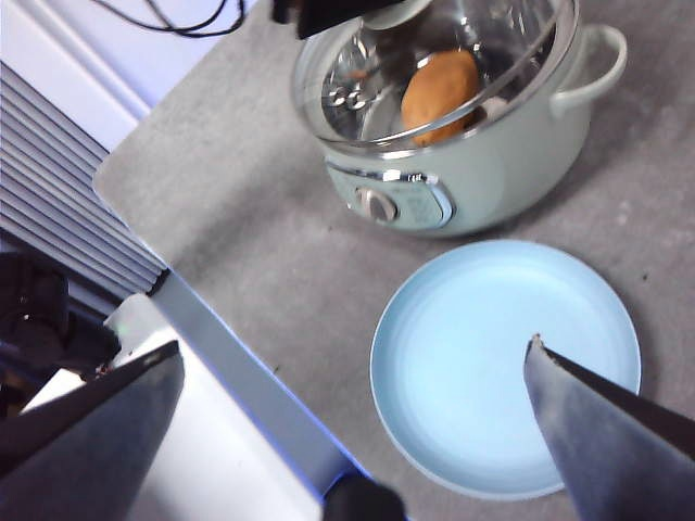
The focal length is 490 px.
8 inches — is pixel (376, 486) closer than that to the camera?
yes

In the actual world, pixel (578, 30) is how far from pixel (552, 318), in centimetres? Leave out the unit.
21.5

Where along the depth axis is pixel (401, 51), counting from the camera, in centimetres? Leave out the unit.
50.5

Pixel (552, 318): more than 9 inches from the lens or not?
yes

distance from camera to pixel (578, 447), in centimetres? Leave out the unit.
10.8

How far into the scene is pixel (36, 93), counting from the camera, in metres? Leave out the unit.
1.265

